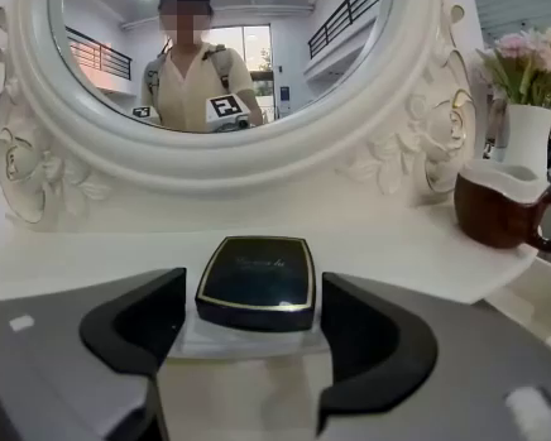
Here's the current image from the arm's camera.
Operator: Point (368, 229) and point (244, 5): how much farther off is the second one? Write numbers in words.
Robot: two hundred fifty-two centimetres
Operator: checking depth order, point (135, 54) or point (120, 241) nearer the camera?
Robot: point (120, 241)
Operator: Estimate the distance from the camera to point (379, 257). Write numbers in words.
Robot: sixteen centimetres
Operator: I want to know how far point (305, 233) is from the camera. Write numbers in words.
Robot: nineteen centimetres
Operator: Compute the depth of point (254, 205) in camera coordinates. Write numbers in words.
Robot: eighteen centimetres
Operator: Estimate the distance that separates point (254, 205) and point (379, 257). Write numbers in words.
Robot: twelve centimetres
